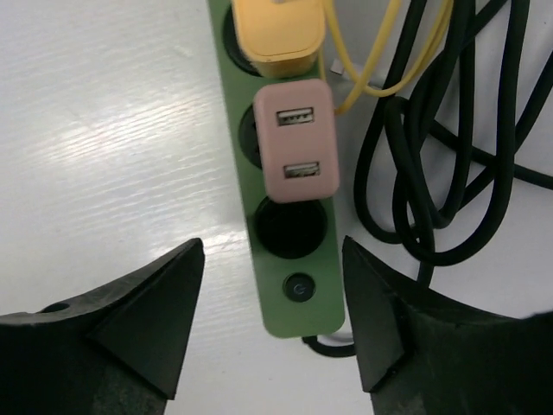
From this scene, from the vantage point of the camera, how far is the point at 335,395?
0.232 meters

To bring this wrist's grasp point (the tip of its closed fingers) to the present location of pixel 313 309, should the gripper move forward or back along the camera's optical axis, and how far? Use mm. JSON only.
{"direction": "forward", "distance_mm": 34}

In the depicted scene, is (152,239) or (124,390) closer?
(124,390)

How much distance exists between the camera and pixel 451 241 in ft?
0.656

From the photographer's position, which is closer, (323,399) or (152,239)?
(152,239)

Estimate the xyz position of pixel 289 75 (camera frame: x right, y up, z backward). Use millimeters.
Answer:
(2, 51, -132)

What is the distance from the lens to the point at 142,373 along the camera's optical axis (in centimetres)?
8.8

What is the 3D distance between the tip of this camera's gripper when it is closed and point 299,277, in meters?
0.035

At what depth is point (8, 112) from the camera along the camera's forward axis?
0.618ft

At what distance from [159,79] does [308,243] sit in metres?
0.118

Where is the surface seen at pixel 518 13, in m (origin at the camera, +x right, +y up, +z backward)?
(0.102, 0.084, -0.146)

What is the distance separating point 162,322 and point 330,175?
0.231ft

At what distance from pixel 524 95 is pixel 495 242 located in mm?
84

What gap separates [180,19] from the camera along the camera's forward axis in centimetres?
17.4

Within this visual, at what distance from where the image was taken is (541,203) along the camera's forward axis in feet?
0.636

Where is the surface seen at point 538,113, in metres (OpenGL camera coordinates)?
(0.127, 0.046, -0.167)

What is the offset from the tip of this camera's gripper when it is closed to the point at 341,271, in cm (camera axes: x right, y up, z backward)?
(3.6, -1.6, -3.3)

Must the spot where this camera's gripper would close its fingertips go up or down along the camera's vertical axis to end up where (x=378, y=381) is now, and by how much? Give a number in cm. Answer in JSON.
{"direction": "down", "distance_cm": 2.9}

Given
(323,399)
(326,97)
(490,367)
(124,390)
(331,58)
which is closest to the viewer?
(490,367)

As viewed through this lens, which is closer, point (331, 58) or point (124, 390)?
point (124, 390)

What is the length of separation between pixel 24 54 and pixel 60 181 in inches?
2.74

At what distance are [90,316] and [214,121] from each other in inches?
5.43

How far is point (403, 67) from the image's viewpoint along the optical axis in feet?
0.526

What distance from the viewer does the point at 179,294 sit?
0.117m

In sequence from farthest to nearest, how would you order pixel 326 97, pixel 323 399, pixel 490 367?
1. pixel 323 399
2. pixel 326 97
3. pixel 490 367

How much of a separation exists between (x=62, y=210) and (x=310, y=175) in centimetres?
16.7

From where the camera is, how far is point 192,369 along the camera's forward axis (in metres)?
0.229
